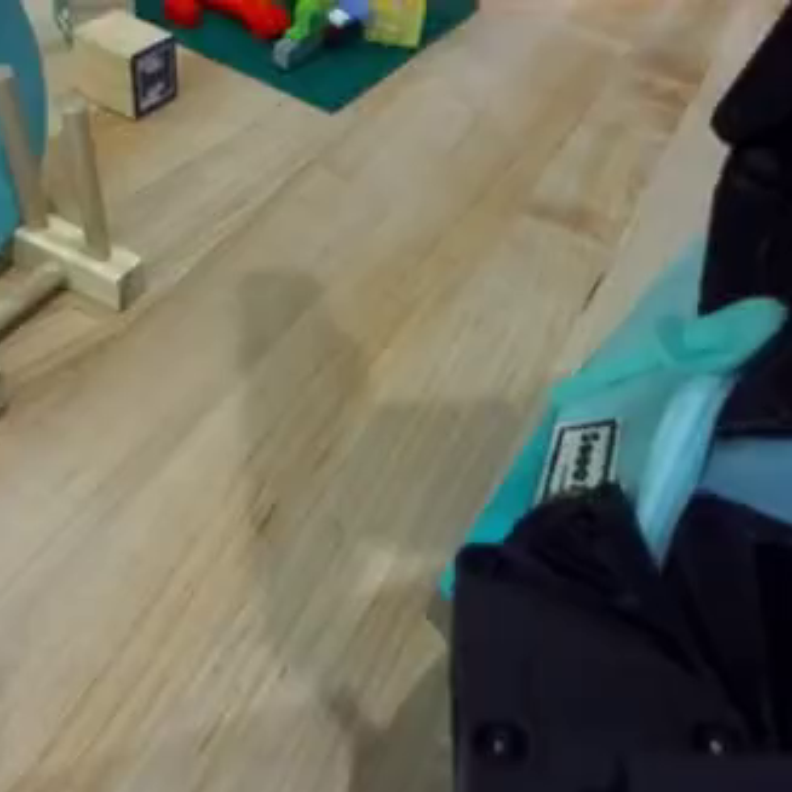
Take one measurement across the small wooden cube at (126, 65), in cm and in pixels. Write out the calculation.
Actual size ≈ 4.2 cm
Opposite edges: (73, 65), (175, 65)
Size in the image = 175 - 73 = 102 px
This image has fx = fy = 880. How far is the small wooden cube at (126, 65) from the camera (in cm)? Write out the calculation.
Depth = focal length · actual size / size in the image = 880 · 4.2 / 102 = 36.2 cm
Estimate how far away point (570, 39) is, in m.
0.512
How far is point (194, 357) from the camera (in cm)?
30.1
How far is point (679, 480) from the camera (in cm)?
18.7
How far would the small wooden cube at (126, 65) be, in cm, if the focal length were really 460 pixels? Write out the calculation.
Depth = focal length · actual size / size in the image = 460 · 4.2 / 102 = 18.9 cm
